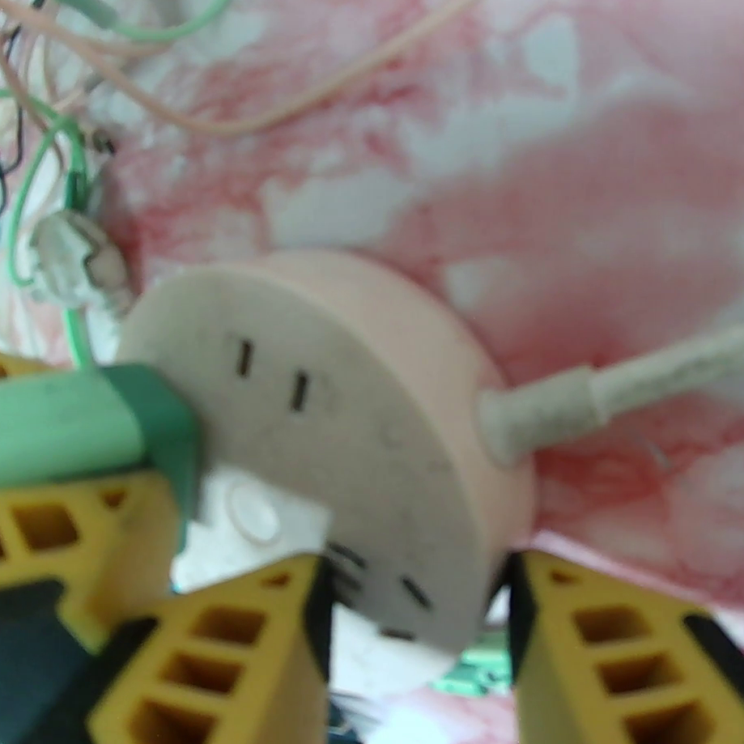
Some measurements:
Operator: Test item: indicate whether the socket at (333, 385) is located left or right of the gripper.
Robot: left
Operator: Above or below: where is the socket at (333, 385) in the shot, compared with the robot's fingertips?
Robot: above
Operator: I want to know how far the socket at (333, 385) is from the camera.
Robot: 83mm
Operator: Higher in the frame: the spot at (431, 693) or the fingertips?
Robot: the fingertips
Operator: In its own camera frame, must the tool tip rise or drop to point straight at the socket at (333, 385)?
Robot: up
